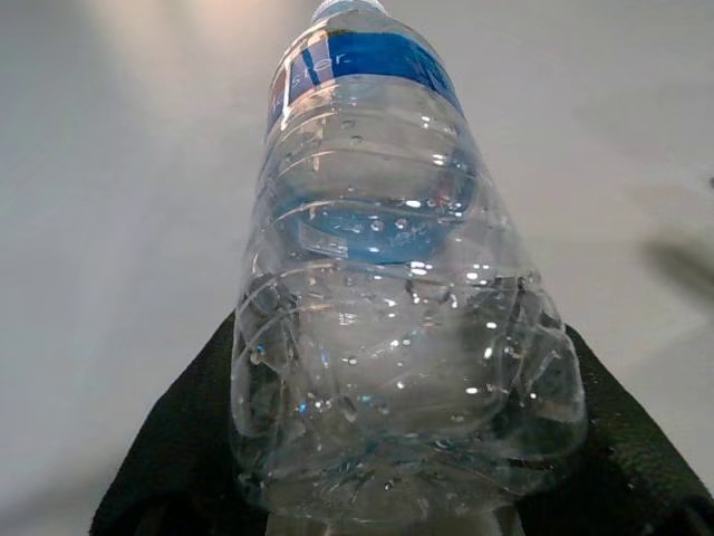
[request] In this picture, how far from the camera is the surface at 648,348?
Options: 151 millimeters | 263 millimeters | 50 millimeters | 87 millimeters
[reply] 87 millimeters
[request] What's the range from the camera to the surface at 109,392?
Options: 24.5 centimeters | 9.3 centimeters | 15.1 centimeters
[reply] 9.3 centimeters
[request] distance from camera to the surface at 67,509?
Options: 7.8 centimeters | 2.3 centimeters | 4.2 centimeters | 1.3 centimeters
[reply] 7.8 centimeters
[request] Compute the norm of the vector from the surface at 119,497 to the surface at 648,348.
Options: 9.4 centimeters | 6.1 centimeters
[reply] 9.4 centimeters
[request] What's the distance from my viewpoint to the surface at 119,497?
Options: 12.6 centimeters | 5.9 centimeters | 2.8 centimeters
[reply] 5.9 centimeters
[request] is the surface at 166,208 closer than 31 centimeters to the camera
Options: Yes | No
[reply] Yes
